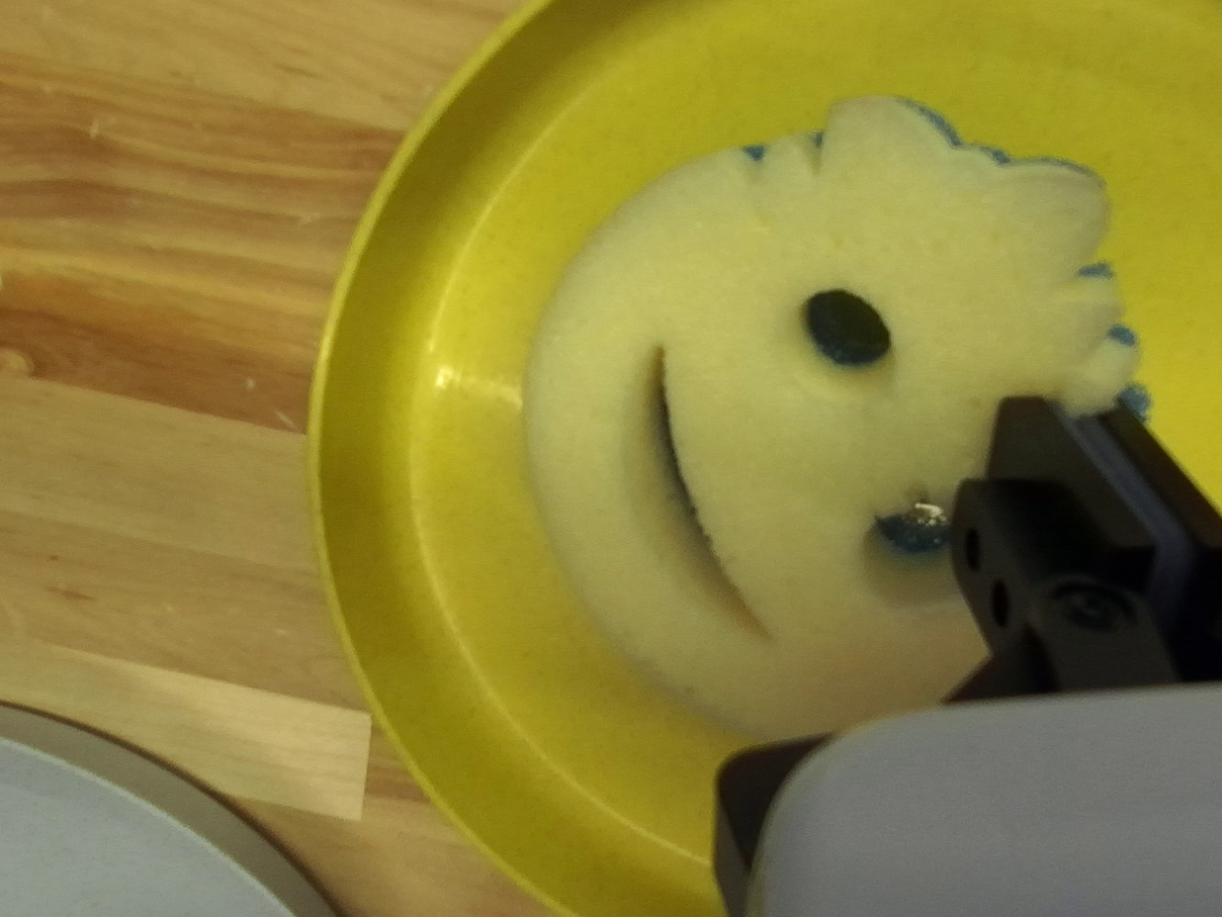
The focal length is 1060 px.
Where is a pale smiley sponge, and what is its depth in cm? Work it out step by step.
Location: (839, 285)
Edges: (657, 681), (952, 131)
Size in the image = sqrt((952 - 657)^2 + (681 - 131)^2) = 624 px
True size: about 10.1 cm
Distance = focal length * true size / size in the image = 1060 * 10.1 / 624 = 17.2 cm
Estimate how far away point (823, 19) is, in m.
0.194
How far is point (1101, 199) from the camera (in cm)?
14.4
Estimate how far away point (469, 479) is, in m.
0.231
